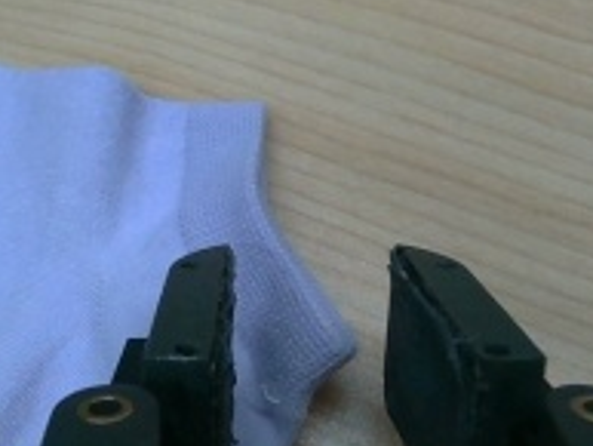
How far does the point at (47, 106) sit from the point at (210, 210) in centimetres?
4.8 cm
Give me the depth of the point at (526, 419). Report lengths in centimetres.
7.2 cm
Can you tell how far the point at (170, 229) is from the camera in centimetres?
13.0 cm
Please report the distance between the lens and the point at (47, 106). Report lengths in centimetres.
14.6 cm
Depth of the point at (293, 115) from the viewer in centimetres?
14.9 cm
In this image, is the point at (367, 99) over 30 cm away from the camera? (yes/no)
No
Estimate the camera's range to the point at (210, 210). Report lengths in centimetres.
12.9 cm
